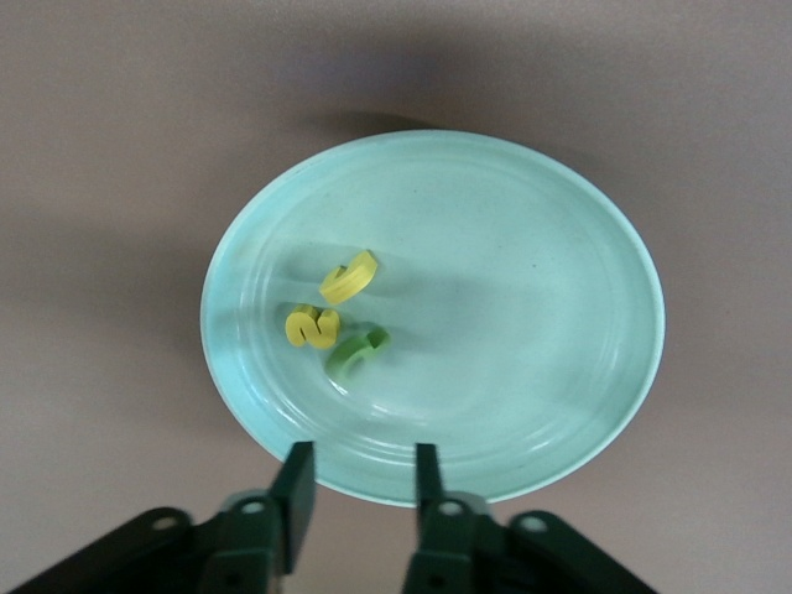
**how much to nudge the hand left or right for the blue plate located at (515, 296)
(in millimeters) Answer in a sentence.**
Centering the tool tip on the blue plate located at (515, 296) calls for a sideways translation of 64 mm to the right.

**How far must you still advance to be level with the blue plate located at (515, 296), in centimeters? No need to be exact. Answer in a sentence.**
Looking down the gripper's axis, the fingertips are behind the blue plate located at (515, 296) by 6 cm.

